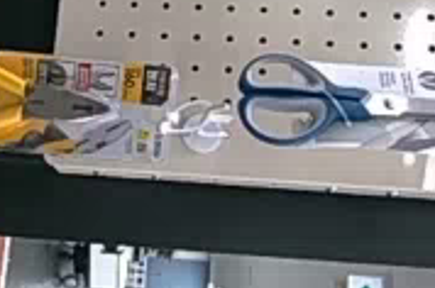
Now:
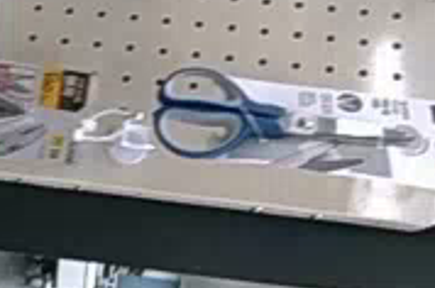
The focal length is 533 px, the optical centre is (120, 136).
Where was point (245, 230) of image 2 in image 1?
[321, 211]
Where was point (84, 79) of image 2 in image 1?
[166, 73]
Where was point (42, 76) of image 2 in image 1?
[123, 73]
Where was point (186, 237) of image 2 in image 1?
[263, 221]
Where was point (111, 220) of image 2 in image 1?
[187, 208]
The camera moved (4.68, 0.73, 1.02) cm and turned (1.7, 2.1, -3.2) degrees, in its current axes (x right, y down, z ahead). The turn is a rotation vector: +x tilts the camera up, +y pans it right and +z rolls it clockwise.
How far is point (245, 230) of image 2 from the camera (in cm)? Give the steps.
Match in image 1: (321, 211)
Lens distortion: small
With the camera's turn undone = (321, 211) rotated by (-1.7, -2.1, 3.2) degrees = (295, 237)
Parallax in x = 295 − 245 = 50 px
Pixels from centre = 295 − 120 = 175 px
Depth = (focal length × move right − pixels from centre × move ahead) / parallax = (533 × 4.68 − 175 × 1.02) / 50 = (2494.44 − 178.5) / 50 = 2315.94 / 50 = 46.3 cm
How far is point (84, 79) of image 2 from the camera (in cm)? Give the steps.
Match in image 1: (166, 73)
Lens distortion: small
With the camera's turn undone = (166, 73) rotated by (-1.7, -2.1, 3.2) degrees = (149, 91)
Parallax in x = 149 − 84 = 65 px
Pixels from centre = 149 − 120 = 29 px
Depth = (focal length × move right − pixels from centre × move ahead) / parallax = (533 × 4.68 − 29 × 1.02) / 65 = (2494.44 − 29.58) / 65 = 2464.86 / 65 = 37.9 cm
